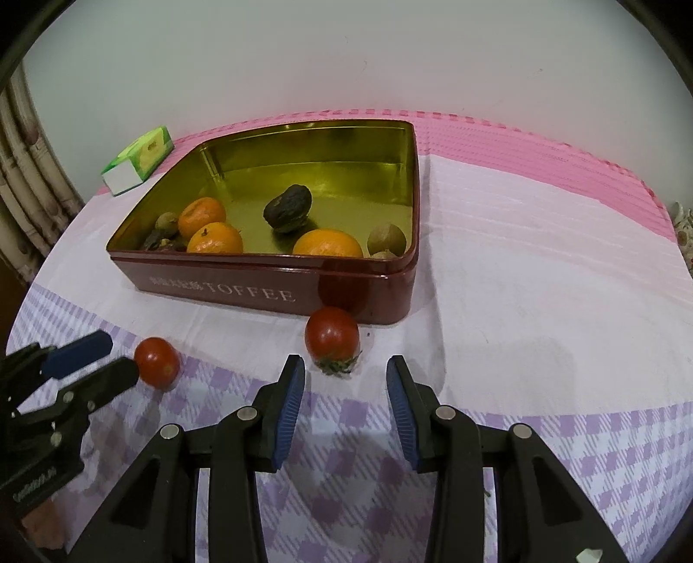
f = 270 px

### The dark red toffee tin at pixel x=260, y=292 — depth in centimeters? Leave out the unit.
14.2

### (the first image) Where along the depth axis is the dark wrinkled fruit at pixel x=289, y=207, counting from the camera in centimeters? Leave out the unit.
17.5

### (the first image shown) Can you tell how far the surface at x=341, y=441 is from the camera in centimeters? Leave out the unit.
11.4

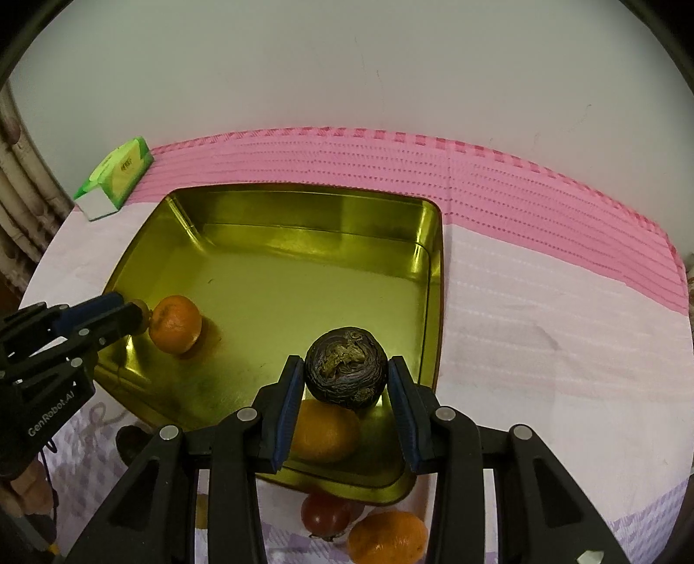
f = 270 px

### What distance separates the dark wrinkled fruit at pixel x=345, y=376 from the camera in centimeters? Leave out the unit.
10.6

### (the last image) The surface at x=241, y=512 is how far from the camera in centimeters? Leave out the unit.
3.9

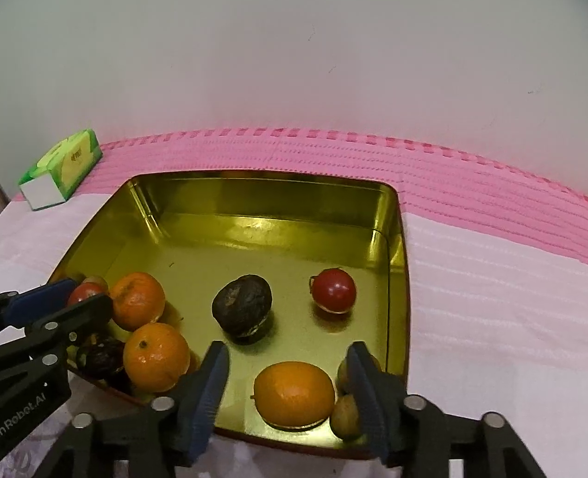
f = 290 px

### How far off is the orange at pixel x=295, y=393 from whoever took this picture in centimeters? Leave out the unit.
11.5

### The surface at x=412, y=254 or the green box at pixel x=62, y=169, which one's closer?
surface at x=412, y=254

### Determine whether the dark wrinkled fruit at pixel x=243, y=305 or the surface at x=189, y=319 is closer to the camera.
dark wrinkled fruit at pixel x=243, y=305

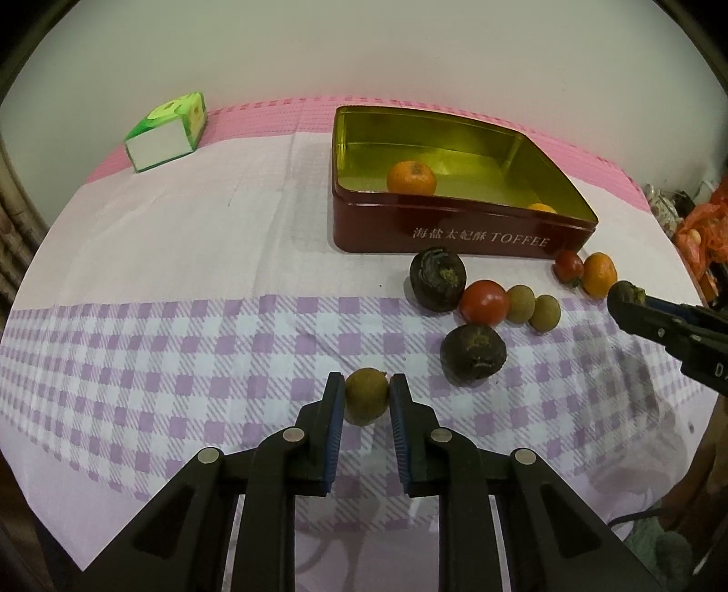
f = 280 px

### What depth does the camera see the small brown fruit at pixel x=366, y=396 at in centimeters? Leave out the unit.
12.1

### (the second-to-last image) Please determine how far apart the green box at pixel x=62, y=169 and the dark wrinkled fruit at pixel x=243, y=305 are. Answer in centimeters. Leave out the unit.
37.0

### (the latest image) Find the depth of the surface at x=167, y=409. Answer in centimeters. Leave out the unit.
12.7

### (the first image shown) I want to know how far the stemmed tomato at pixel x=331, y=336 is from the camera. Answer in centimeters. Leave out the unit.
12.2

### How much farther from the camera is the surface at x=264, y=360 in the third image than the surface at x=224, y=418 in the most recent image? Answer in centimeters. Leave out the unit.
2.9

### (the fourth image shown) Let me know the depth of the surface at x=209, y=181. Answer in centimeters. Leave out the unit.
23.5

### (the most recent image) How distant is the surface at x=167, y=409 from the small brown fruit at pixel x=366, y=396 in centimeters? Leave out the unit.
11.9

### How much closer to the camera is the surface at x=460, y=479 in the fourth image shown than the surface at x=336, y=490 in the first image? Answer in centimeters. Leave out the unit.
4.0

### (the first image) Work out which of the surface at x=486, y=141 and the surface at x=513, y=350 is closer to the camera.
surface at x=513, y=350

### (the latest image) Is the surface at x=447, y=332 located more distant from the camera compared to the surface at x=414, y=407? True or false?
true

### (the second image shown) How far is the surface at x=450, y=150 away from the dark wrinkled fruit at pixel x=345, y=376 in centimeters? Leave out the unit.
28.9

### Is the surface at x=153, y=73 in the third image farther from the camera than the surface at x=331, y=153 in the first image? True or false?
true

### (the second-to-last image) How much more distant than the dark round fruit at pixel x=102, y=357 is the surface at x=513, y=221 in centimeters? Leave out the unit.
11.1

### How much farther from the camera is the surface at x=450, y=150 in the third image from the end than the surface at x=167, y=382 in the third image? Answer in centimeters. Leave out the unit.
14.7

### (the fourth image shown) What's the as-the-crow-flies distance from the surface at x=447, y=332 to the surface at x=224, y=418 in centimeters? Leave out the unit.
13.9

